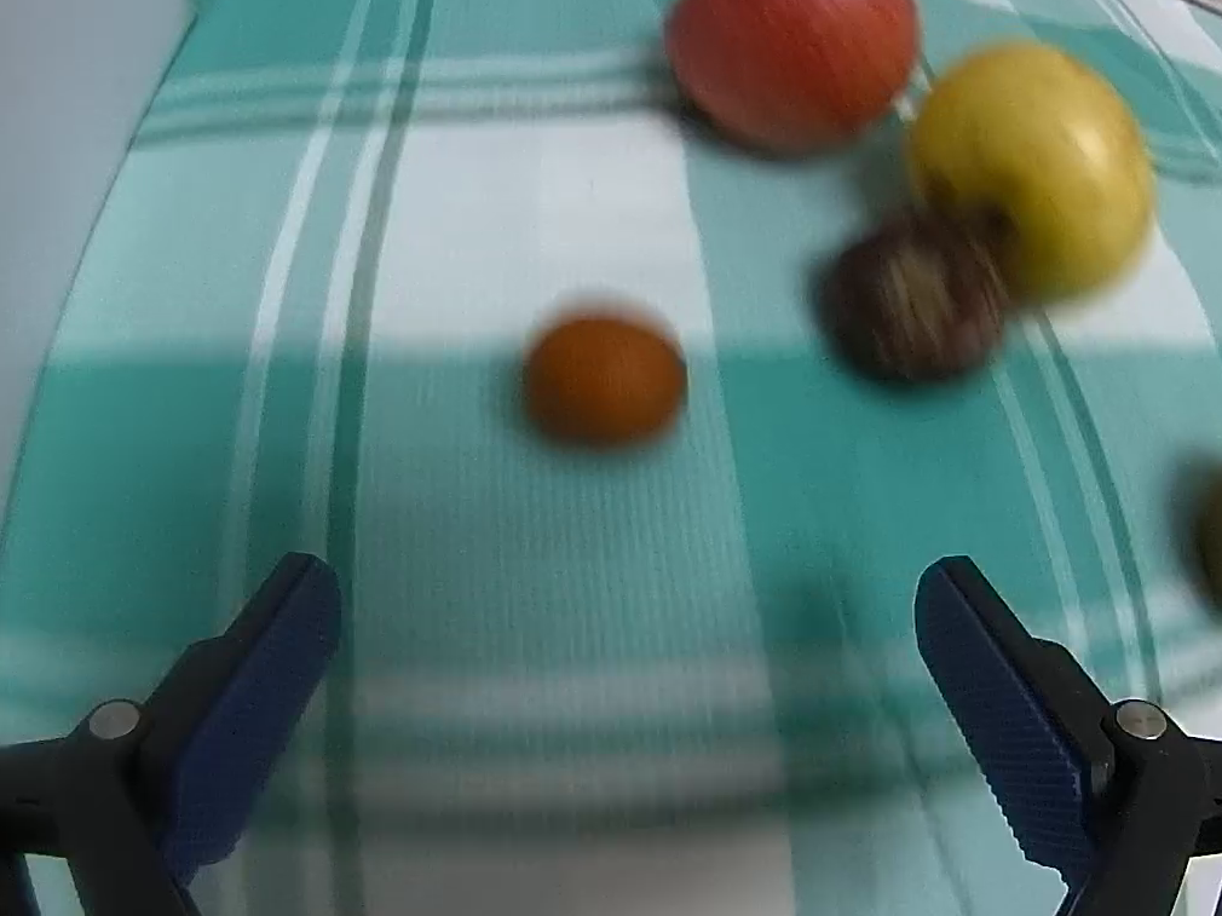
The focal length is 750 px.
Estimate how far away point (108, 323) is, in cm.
15.4
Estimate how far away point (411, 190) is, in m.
0.183
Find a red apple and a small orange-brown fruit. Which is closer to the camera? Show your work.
Red apple: at (795, 35), depth ~ 16.1 cm
Small orange-brown fruit: at (604, 380), depth ~ 13.1 cm
Compare the depths: 13.1 < 16.1
Closer: small orange-brown fruit
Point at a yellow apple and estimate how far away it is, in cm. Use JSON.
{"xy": [1037, 168], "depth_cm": 14.1}
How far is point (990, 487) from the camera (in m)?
0.153
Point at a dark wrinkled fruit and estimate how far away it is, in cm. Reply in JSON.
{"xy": [912, 307], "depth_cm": 15.2}
